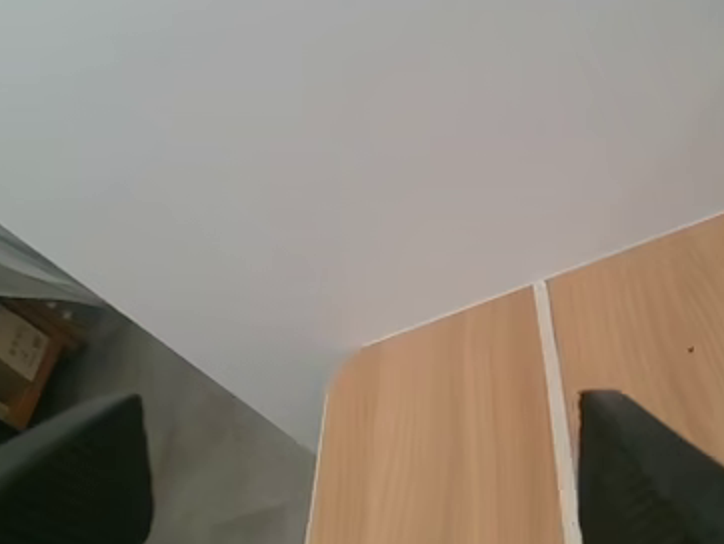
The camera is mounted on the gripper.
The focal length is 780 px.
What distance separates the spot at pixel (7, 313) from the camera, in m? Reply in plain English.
In camera coordinates, the spot at pixel (7, 313) has a depth of 2.337 meters.
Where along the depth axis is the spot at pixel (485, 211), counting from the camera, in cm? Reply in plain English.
The spot at pixel (485, 211) appears at a camera distance of 60.2 centimeters.
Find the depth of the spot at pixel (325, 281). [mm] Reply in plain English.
The camera sees the spot at pixel (325, 281) at a depth of 672 millimeters.
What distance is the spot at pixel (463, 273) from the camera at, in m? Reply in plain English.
The spot at pixel (463, 273) lies at roughly 0.655 meters from the camera.
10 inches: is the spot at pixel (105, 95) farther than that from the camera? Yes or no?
Yes.
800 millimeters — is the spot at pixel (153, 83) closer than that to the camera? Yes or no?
Yes.
